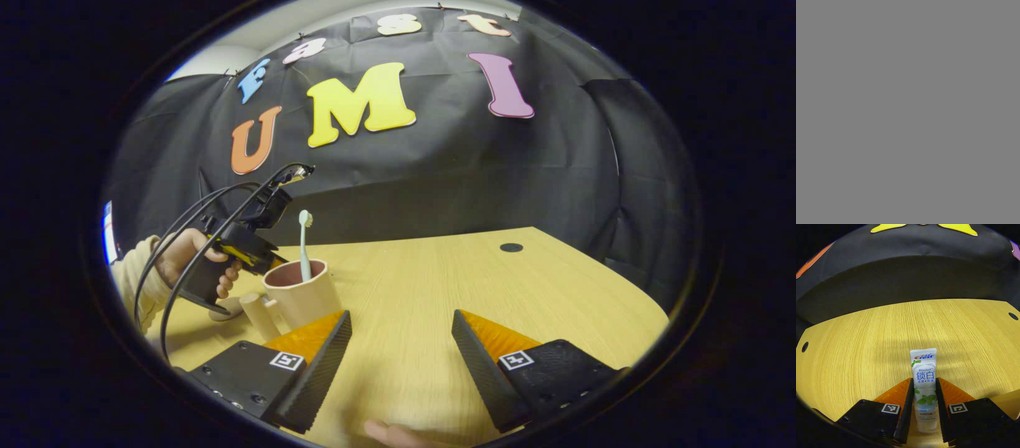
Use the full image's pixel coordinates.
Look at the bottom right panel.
depth to the wooden worktop seen at (858, 348) ... 20.4 cm.
range to the spot at pixel (909, 342) ... 20.0 cm.
estimated depth of the spot at pixel (922, 321) ... 24.5 cm.
camera range to the spot at pixel (925, 347) ... 18.6 cm.
the spot at pixel (966, 373) depth ... 13.4 cm.
lens-to-spot at pixel (914, 389) distance ... 11.6 cm.
